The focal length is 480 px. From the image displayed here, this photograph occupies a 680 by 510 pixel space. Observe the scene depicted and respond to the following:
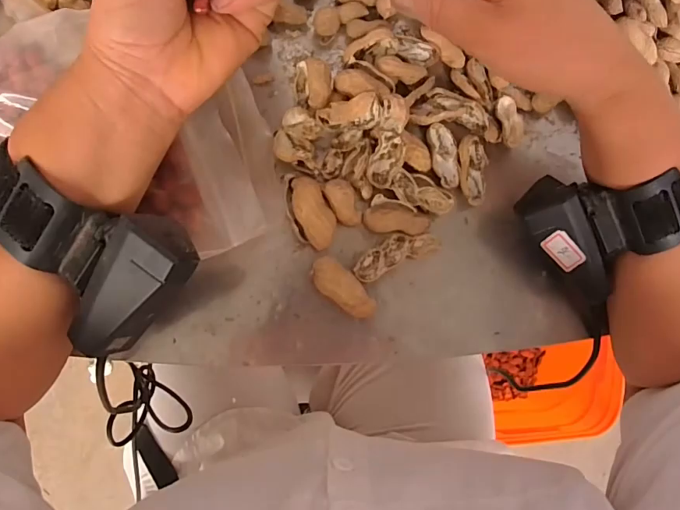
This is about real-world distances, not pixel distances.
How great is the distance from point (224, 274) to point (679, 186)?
9.14 inches

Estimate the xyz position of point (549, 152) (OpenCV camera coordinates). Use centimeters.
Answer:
(12.8, -6.0, 26.6)

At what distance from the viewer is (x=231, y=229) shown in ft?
0.700

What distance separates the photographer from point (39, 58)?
219 millimetres

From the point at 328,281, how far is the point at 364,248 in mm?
29

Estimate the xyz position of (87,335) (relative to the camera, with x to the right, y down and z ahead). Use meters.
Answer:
(-0.108, 0.037, 0.184)

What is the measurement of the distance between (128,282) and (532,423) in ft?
2.842

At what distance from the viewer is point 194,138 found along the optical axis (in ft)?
0.719

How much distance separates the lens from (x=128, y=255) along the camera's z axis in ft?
0.566

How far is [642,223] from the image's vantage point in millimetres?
192

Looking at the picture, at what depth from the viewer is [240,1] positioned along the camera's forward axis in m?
0.182

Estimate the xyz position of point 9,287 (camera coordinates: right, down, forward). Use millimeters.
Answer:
(-137, 17, 165)

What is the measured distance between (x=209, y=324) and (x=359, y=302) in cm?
7.9

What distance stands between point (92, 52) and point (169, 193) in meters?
0.089

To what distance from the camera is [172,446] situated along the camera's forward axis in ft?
1.470

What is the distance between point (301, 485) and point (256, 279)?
114 millimetres

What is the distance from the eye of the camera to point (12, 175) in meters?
0.159

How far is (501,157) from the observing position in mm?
270
